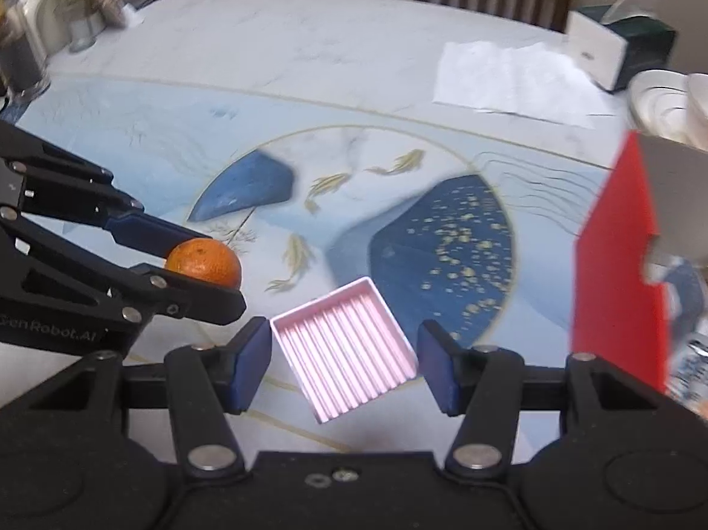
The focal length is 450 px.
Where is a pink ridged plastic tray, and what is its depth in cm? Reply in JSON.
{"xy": [347, 351], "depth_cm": 15.0}
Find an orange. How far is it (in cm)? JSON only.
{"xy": [199, 258], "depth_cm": 18.9}
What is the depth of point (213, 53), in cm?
53.3
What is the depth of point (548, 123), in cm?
41.2
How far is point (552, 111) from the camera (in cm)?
42.2
